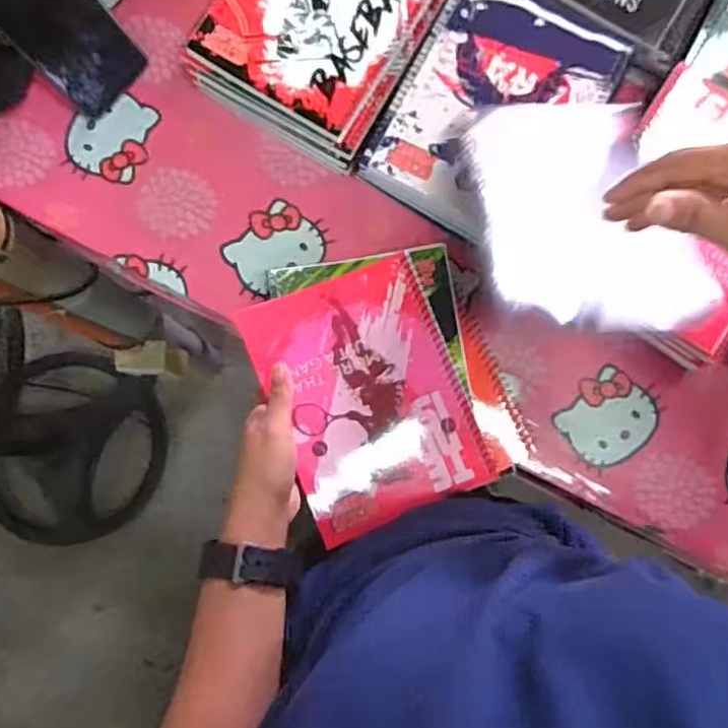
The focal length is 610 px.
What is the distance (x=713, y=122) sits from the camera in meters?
0.506

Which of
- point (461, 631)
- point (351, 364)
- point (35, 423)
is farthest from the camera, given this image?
point (35, 423)

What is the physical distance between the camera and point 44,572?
124.2 cm

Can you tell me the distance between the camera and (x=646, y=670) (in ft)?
0.781

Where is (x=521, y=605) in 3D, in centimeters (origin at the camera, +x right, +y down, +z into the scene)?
(7.2, 11.0, 27.7)

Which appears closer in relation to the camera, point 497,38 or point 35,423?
point 497,38

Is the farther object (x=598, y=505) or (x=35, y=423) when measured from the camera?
(x=35, y=423)

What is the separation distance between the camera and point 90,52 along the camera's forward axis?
524mm

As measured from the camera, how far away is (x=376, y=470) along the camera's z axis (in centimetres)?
48.5

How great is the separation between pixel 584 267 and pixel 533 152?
0.344 feet

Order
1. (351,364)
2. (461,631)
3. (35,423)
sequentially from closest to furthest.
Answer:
(461,631) → (351,364) → (35,423)

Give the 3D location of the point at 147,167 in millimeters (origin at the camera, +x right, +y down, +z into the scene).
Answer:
(-191, -174, 546)

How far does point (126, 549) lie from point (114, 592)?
88mm

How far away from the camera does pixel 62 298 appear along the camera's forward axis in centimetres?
67.9

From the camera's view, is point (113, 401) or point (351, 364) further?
point (113, 401)

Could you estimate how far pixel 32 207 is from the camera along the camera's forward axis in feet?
1.787

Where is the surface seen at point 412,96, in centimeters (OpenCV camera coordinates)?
(4.0, -22.0, 50.6)

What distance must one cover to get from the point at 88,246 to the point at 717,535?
591 millimetres

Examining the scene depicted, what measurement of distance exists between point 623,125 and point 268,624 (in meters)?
0.474

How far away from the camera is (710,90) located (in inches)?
20.17

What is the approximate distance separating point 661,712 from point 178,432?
124.6cm

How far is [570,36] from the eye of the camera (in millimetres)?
513

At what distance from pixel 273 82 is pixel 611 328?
1.147 ft
